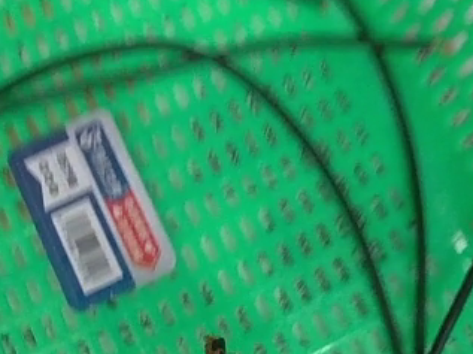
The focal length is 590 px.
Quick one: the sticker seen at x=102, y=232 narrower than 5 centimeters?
Yes.

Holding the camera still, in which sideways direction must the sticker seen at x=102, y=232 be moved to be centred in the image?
Right.

